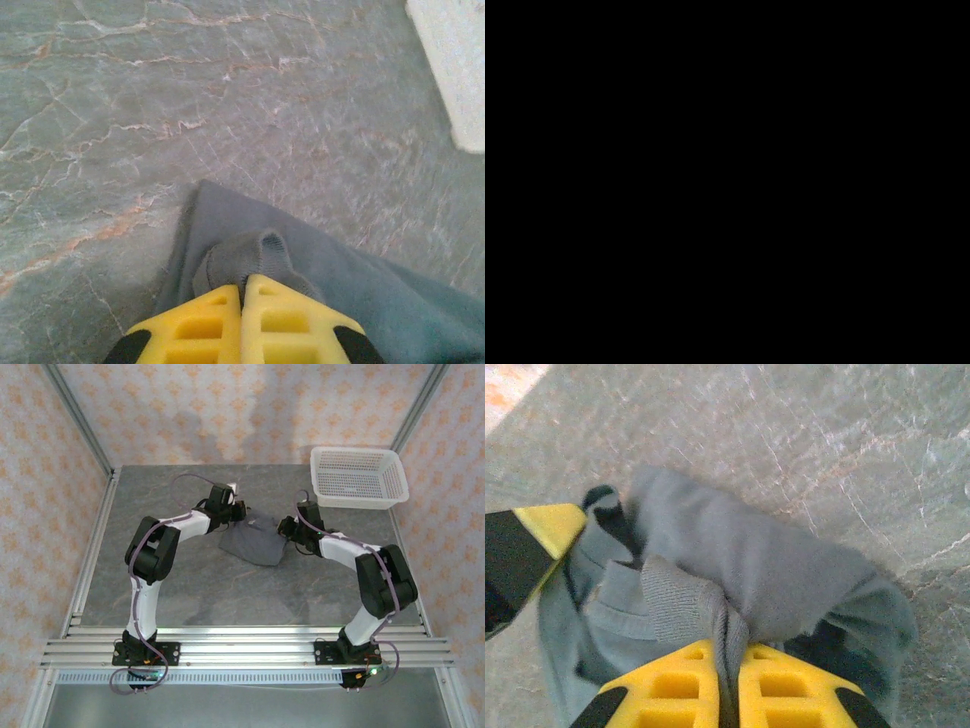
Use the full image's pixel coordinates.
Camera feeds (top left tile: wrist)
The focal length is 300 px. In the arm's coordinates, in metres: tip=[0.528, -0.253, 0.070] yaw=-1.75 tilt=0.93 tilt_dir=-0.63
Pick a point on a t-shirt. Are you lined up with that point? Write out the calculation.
T-shirt: at (326, 265)
Where the gripper would land if lowered vertically: (194, 293)
Error right in the picture ≈ 0.082 m
Error up in the picture ≈ 0.015 m
Picture right, in the arm's axes = (cos(yaw), sin(yaw)) = (cos(-1.75), sin(-1.75)) = (-0.178, -0.984)
Picture up, in the arm's axes = (-sin(yaw), cos(yaw)) = (0.984, -0.178)
Move = error right × picture right + error up × picture up = 0.082 × (-0.178, -0.984) + 0.015 × (0.984, -0.178) = (0.000, -0.083) m
Goal = tip + move = (0.528, -0.253) + (0.000, -0.083) = (0.528, -0.336) m
Distance to move = √(0.000² + (-0.083)²) = 0.083 m
Lined up (within 0.02 m)? 0.083 ≥ 0.02, so no
